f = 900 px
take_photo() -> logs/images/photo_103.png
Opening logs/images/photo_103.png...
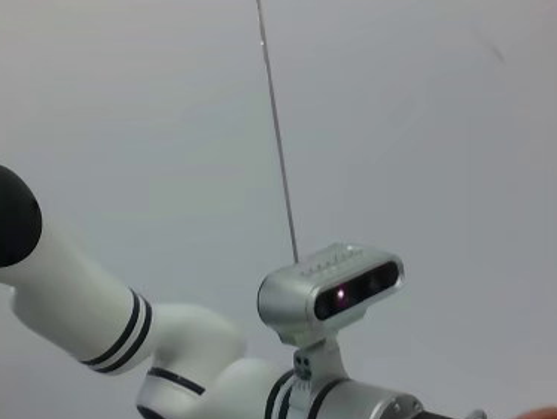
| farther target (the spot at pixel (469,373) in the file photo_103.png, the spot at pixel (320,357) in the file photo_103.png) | The spot at pixel (469,373) in the file photo_103.png. |
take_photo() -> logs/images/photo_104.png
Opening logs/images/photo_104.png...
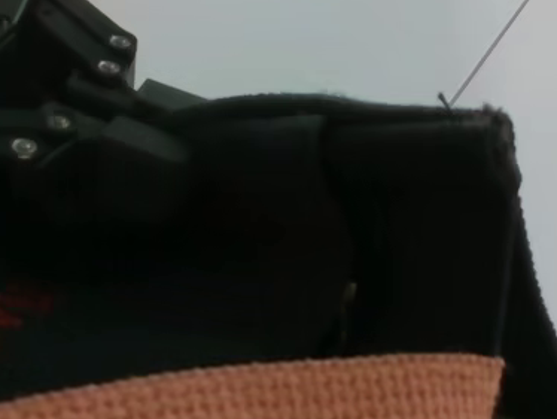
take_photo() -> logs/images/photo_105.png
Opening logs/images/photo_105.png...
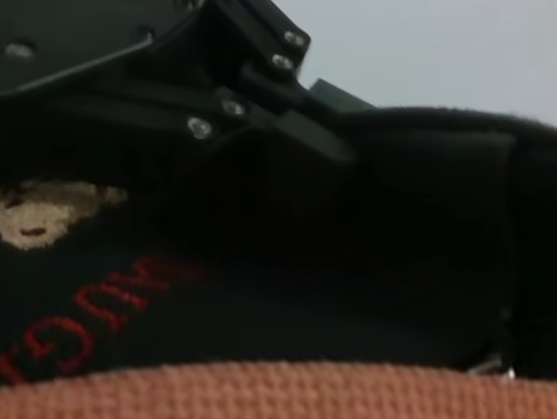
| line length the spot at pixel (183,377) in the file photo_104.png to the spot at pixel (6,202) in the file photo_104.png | 0.08 m. |
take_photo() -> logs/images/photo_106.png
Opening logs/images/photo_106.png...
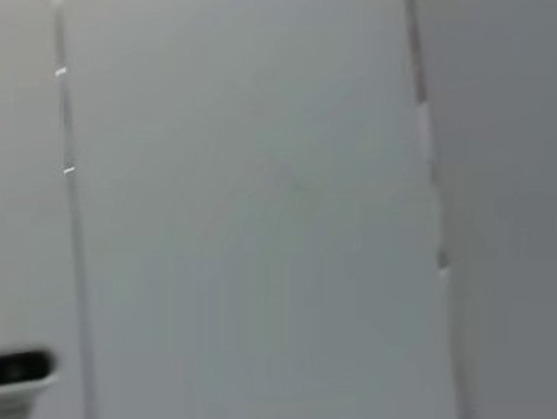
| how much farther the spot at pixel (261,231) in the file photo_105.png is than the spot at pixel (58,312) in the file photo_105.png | 0.03 m. |
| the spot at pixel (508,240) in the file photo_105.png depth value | 0.15 m. |
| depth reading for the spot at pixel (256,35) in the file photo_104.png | 0.70 m. |
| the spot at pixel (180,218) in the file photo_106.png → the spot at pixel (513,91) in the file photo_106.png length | 0.32 m. |
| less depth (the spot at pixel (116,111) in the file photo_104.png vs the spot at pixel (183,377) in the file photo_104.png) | The spot at pixel (183,377) in the file photo_104.png. |
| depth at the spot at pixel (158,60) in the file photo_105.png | 0.18 m. |
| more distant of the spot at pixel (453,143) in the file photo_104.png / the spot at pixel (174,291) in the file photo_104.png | The spot at pixel (174,291) in the file photo_104.png. |
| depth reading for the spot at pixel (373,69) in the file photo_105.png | 0.68 m. |
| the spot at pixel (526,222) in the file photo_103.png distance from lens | 0.88 m. |
